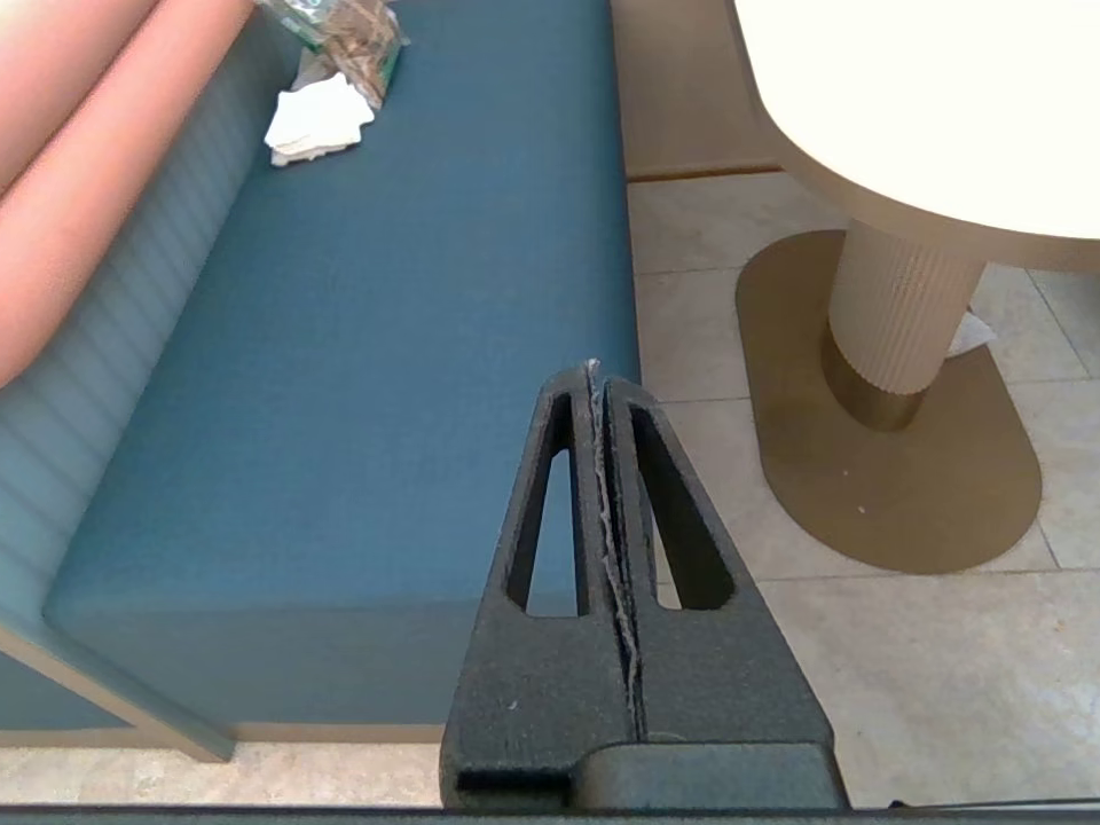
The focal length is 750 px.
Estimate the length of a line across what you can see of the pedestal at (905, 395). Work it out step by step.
True size ≈ 39.0 cm
Endpoints: (759, 436), (997, 370)
Apparent size = √((997 - 759)² + (436 - 370)²) = 247 px
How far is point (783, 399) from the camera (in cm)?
115.7
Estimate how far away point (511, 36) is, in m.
1.168
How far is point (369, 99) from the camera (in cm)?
110.3
